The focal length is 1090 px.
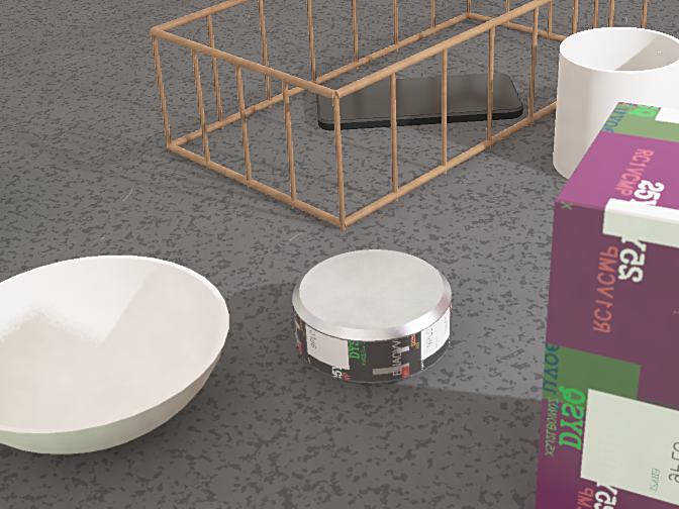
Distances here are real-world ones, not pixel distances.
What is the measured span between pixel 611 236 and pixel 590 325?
0.040 metres

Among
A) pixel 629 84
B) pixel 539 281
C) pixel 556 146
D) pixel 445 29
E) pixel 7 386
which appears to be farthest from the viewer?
pixel 445 29

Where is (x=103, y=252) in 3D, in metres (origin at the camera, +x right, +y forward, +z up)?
(-0.151, 0.691, 0.001)

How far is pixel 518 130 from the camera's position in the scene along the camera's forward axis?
0.812 m

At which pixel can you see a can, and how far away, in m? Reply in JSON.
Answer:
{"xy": [372, 316], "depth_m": 0.557}

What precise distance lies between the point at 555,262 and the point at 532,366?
18.2 centimetres

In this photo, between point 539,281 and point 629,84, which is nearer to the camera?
point 539,281

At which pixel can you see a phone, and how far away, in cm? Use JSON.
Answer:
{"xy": [421, 102], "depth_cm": 84.5}

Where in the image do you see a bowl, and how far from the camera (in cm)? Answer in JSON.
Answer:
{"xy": [79, 352], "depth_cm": 59.3}

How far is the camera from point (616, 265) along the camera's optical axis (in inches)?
15.34

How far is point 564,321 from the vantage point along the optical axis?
0.412m

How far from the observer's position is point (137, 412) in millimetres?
487

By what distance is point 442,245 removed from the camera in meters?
0.679

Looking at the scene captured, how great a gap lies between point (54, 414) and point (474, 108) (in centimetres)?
42.1

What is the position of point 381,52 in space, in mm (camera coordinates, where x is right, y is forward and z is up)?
(36, 945, 176)

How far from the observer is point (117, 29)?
104.5 centimetres

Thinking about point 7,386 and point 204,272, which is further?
point 204,272

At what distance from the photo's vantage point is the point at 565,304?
408 millimetres

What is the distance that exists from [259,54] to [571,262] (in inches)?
24.51

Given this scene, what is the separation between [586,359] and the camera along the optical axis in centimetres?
41.6
